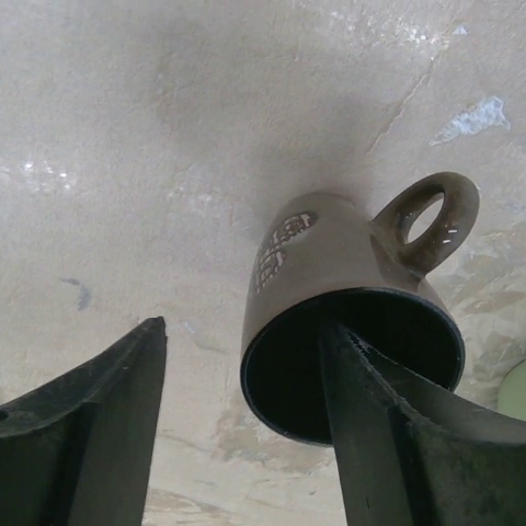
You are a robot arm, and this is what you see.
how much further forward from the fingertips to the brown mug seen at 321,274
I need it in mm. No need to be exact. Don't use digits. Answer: eight millimetres
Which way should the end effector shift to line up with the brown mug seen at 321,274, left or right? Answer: right
